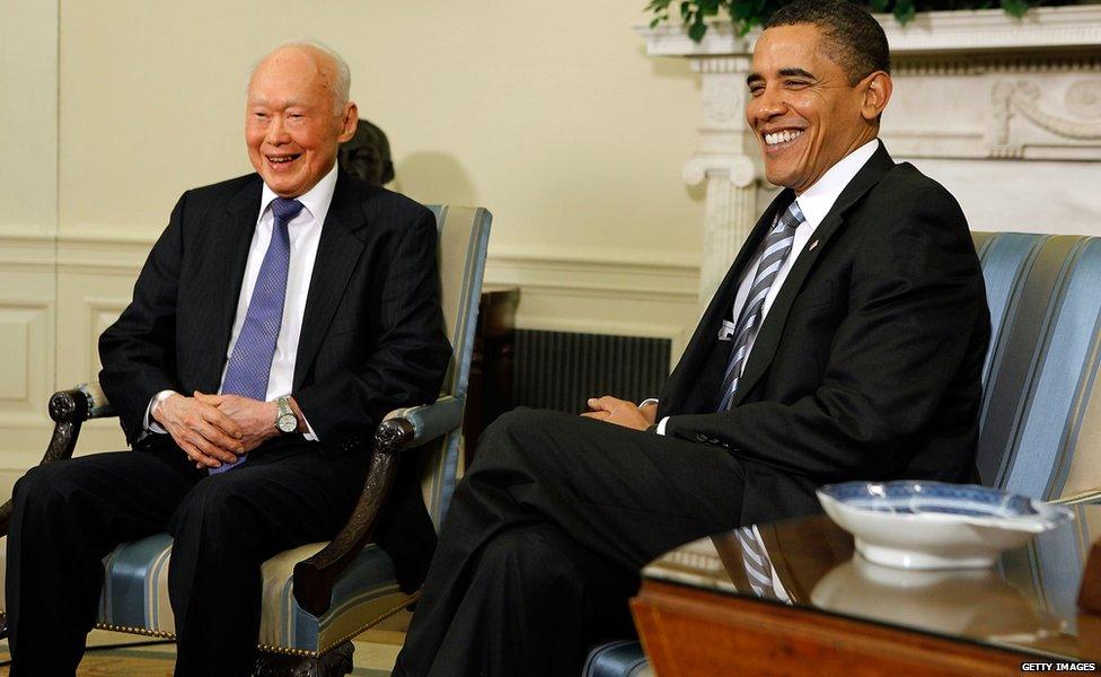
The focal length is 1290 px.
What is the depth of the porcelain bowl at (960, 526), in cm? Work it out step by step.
Edges: (827, 515), (1073, 515)
Physical span ≈ 26.3 cm
Span in the image = 1073 - 827 = 246 px
Distance = focal length · physical span / span in the image = 1290 · 26.3 / 246 = 137.9 cm
